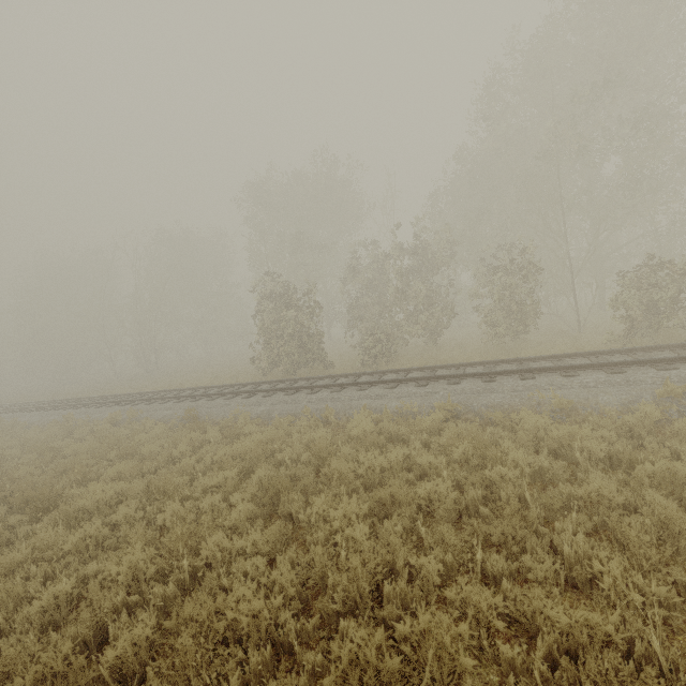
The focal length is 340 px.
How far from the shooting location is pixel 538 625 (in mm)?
3277

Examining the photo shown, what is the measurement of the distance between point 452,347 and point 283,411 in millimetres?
10836

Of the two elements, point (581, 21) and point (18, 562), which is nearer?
point (18, 562)

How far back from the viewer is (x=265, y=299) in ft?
63.4

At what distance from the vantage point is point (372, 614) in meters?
3.68

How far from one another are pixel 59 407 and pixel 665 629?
26.2 meters

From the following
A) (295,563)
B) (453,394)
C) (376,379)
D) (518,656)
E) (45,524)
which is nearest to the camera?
(518,656)

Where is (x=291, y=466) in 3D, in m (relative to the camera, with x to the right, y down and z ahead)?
(-1.20, 2.86, 7.93)

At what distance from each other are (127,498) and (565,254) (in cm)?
1932

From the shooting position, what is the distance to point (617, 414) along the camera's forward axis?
729 centimetres

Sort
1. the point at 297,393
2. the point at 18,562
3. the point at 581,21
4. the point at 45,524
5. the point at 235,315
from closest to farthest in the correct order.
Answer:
the point at 18,562 → the point at 45,524 → the point at 297,393 → the point at 581,21 → the point at 235,315

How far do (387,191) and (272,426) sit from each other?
85.4 feet

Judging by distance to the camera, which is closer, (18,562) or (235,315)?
(18,562)

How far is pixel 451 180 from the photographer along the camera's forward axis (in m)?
25.4

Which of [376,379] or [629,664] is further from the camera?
[376,379]

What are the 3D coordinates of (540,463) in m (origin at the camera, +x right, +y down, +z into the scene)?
(3.40, 2.07, 5.90)

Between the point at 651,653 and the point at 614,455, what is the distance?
3.63m

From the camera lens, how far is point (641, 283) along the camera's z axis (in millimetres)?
12164

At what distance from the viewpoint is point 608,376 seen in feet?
28.0

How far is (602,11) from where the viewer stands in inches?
645
